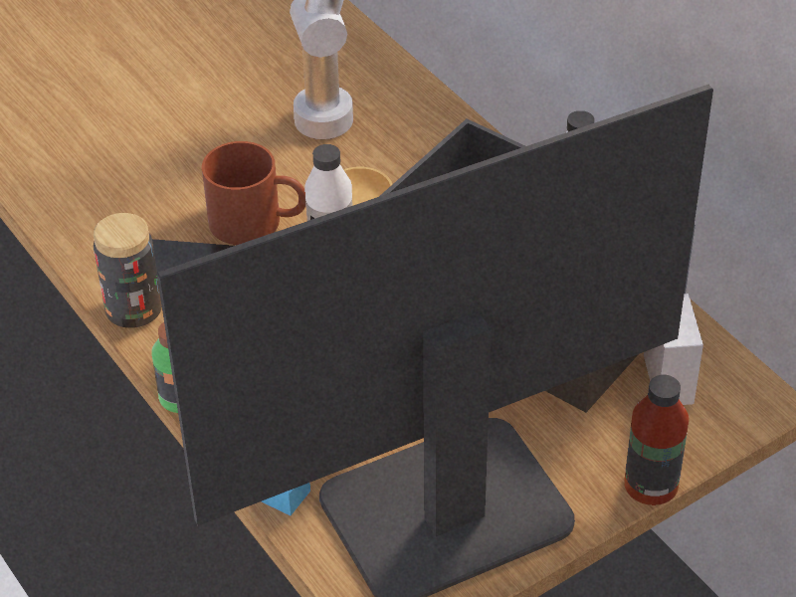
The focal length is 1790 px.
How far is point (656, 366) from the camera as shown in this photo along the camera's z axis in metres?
1.874

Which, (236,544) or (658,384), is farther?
(236,544)

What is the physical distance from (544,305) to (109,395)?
4.546 feet

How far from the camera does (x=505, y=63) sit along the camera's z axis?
2.460m

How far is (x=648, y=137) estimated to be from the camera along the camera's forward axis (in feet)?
5.097

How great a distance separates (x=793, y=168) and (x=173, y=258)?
0.711 m

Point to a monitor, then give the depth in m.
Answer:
(434, 341), 1.575 m

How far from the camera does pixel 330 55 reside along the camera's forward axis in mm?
2114

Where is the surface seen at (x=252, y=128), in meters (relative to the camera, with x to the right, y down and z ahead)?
(-0.181, -0.210, 2.217)

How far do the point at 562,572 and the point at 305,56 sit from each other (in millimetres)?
726

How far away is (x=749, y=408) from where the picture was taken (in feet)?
6.184

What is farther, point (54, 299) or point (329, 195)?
point (54, 299)

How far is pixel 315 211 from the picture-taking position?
6.471ft

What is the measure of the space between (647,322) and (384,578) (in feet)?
1.163

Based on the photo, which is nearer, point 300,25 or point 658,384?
point 658,384

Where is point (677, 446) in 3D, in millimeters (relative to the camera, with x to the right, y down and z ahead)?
(271, 144, 1738)

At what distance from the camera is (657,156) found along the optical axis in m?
1.576

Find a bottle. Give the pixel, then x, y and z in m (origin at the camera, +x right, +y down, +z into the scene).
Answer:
(657,443), at (0.250, 0.140, 1.728)

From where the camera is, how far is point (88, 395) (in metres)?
2.884
